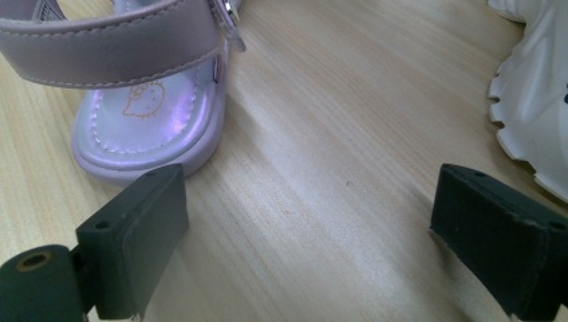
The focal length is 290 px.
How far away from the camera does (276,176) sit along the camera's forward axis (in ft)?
0.359

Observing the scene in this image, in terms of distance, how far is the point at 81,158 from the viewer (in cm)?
9.9

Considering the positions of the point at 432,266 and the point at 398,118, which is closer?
the point at 432,266

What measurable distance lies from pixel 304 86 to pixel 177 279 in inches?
3.58

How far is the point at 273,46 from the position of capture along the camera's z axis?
5.59 inches

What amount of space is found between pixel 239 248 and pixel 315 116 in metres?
0.061

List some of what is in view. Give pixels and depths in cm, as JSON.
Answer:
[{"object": "sneaker sole", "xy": [536, 101], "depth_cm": 10.2}]

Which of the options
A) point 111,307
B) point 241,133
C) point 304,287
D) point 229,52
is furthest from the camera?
point 229,52

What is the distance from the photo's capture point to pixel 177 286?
91 mm

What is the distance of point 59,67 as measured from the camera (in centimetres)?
6.9

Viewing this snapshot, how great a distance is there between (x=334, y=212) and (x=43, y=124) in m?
0.124

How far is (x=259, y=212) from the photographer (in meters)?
0.103

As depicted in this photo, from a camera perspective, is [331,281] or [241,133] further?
[241,133]

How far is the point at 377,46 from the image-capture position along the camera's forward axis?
0.464 feet

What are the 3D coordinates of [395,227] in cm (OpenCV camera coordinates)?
(3.9, 2.3, 10.0)

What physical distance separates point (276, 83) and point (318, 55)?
0.086 feet

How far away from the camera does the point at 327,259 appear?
0.312ft

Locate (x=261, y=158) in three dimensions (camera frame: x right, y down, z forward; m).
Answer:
(-0.008, -0.001, 0.113)
